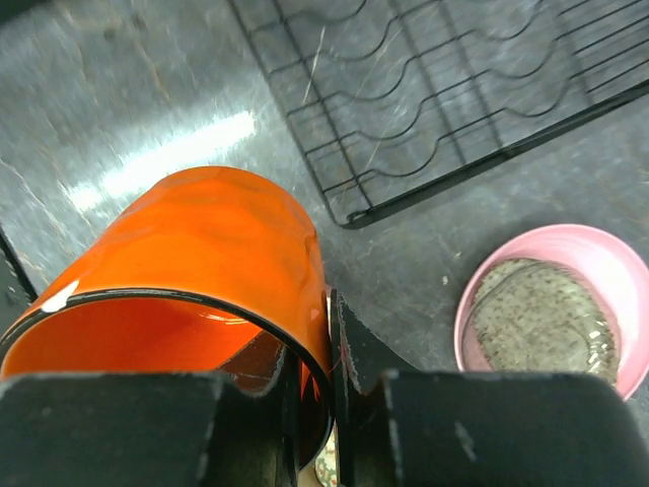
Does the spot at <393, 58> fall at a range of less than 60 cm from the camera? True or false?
True.

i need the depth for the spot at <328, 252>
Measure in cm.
37 cm.

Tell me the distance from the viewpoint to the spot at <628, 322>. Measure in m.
0.38 m.

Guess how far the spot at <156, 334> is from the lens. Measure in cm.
15 cm.

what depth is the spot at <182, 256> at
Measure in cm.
9 cm.

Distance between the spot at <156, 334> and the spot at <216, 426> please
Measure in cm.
13 cm.

